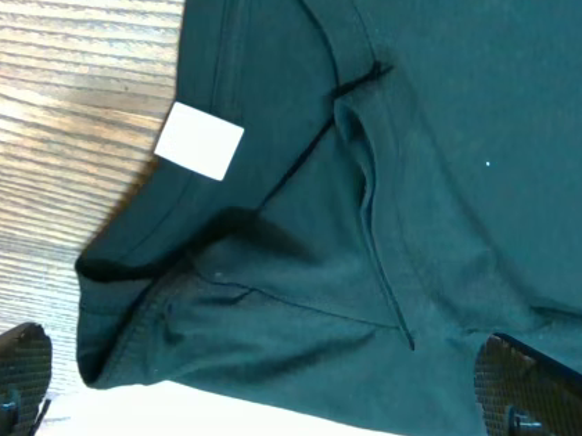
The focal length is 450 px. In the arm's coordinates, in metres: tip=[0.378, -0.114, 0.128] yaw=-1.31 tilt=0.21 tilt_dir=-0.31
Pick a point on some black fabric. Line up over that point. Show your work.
Black fabric: at (456, 201)
Going straight down, the gripper lands at: (234, 182)
Offset right in the image ≈ 0.117 m
Offset up in the image ≈ -0.012 m
Image right, in the arm's axes = (cos(yaw), sin(yaw)) = (cos(-1.31), sin(-1.31)) = (0.258, -0.966)
Image up, in the arm's axes = (-sin(yaw), cos(yaw)) = (0.966, 0.258)
Move = offset right * image right + offset up * image up = 0.117 * (0.258, -0.966) + (-0.012) * (0.966, 0.258) = (0.019, -0.116) m
Goal = tip + move = (0.378, -0.114) + (0.019, -0.116) = (0.397, -0.230) m
Distance to move = sqrt(0.019^2 + (-0.116)^2) = 0.118 m
Already lined up (within 0.02 m)? 0.118 >= 0.02, so no
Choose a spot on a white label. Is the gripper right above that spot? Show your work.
White label: at (198, 141)
Going straight down, the gripper lands at: (234, 182)
Offset right in the image ≈ -0.017 m
Offset up in the image ≈ 0.021 m
Image right, in the arm's axes = (cos(yaw), sin(yaw)) = (cos(-1.31), sin(-1.31)) = (0.258, -0.966)
Image up, in the arm's axes = (-sin(yaw), cos(yaw)) = (0.966, 0.258)
Move = offset right * image right + offset up * image up = -0.017 * (0.258, -0.966) + 0.021 * (0.966, 0.258) = (0.016, 0.022) m
Goal = tip + move = (0.378, -0.114) + (0.016, 0.022) = (0.394, -0.092) m
Distance to move = sqrt(0.016^2 + 0.022^2) = 0.027 m
Lined up (within 0.02 m)? 0.027 >= 0.02, so no
